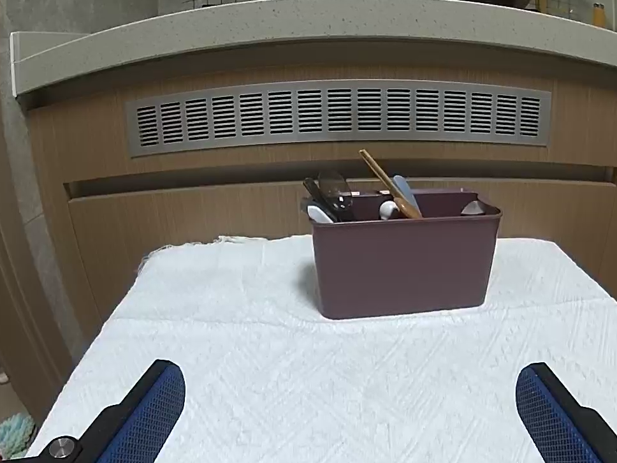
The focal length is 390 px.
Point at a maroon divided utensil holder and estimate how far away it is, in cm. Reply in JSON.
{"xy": [430, 262], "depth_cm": 37.6}
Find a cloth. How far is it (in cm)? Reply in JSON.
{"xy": [366, 461], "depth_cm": 23.9}
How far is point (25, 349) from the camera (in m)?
0.469
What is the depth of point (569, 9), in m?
0.881
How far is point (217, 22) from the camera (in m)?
0.402
